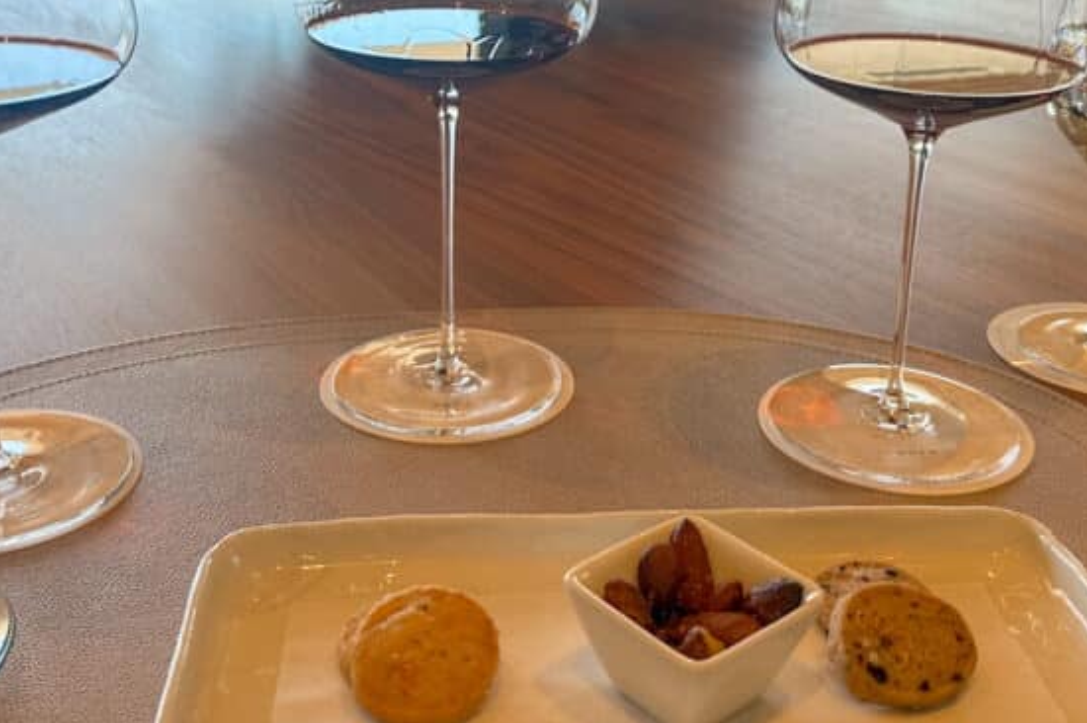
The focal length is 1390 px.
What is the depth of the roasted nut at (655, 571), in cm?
52.1
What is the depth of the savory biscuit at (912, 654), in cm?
49.4
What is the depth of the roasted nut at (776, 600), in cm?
49.7
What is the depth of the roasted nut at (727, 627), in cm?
48.5
